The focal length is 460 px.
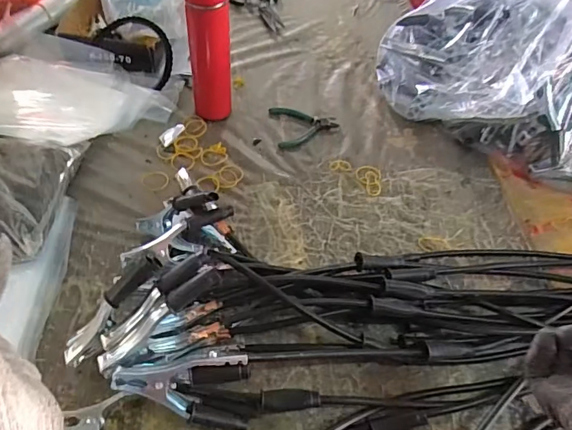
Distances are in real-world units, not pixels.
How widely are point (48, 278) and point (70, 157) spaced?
0.19 metres

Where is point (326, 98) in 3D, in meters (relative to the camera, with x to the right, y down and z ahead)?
(0.073, -0.213, 0.854)

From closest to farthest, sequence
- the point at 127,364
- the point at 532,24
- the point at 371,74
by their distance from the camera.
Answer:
the point at 127,364, the point at 532,24, the point at 371,74

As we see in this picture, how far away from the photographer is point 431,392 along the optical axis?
1.762 feet

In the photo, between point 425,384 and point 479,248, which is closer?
point 425,384

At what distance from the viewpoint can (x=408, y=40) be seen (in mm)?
861

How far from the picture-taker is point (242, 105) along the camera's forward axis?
32.31 inches

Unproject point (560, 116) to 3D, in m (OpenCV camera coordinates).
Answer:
(0.422, -0.151, 0.742)

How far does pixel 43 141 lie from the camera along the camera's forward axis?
0.67 metres

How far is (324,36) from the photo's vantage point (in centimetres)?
97.1

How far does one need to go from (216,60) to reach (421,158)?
0.37m

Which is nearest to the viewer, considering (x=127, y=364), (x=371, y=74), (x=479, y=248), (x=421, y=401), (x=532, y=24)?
(x=127, y=364)

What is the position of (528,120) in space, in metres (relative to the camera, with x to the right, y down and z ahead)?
(0.383, -0.149, 0.758)

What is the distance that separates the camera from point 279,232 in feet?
2.16

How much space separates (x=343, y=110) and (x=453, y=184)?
0.23 meters

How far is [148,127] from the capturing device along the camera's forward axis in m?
0.77

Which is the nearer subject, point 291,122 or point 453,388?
point 453,388

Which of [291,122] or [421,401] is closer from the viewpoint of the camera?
[421,401]

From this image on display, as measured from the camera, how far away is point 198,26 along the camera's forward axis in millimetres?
670

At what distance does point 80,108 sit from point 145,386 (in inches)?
20.20

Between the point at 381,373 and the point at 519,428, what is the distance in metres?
0.15

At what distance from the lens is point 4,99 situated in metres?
0.84

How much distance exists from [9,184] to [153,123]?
0.26m
